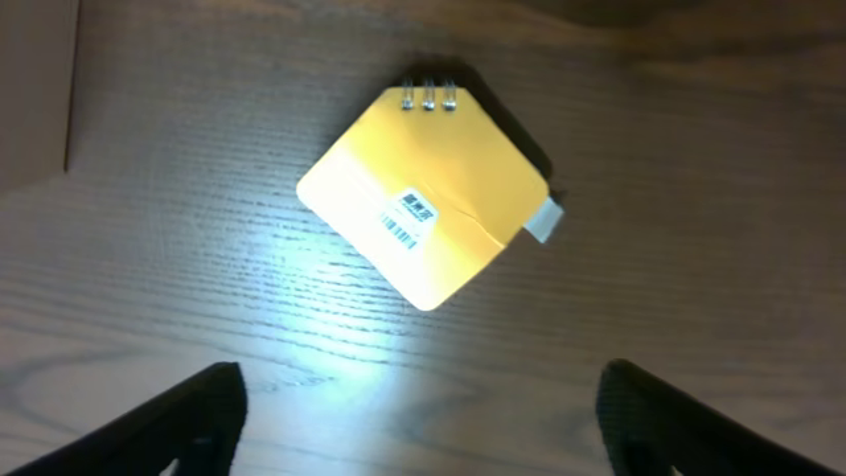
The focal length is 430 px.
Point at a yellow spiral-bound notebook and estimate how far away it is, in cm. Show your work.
Pixel: (427, 189)
Opposite edges: (357, 119), (498, 253)
Span in pixels = √((498 - 357)² + (253 - 119)²) = 195 px
Real span ≈ 7.9 cm
Depth = focal length × real span / span in pixels = 430 × 7.9 / 195 = 17.4 cm
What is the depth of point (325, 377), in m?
0.24
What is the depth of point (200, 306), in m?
0.22
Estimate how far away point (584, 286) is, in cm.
21.8
